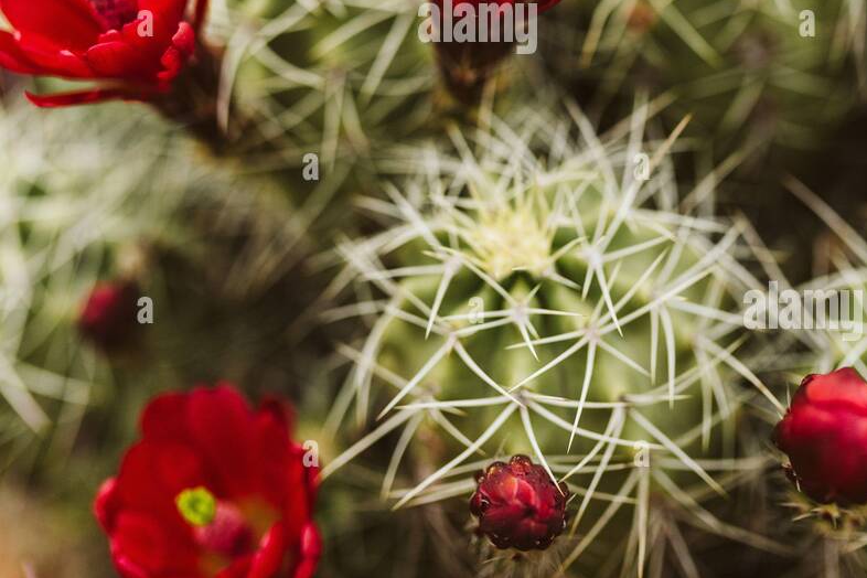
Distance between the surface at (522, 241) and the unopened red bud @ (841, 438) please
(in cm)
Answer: 6 cm
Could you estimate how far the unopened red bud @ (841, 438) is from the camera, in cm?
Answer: 30 cm
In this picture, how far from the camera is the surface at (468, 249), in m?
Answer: 0.32 m
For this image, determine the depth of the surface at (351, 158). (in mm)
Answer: 357 mm
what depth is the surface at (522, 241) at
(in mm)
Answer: 315 mm
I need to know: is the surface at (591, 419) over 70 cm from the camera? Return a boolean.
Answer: false
